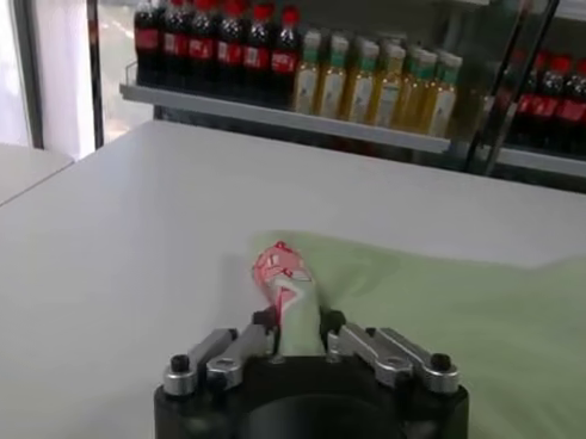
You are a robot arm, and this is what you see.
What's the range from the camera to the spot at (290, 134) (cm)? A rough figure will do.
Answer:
130 cm.
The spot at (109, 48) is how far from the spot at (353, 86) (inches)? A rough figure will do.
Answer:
42 in.
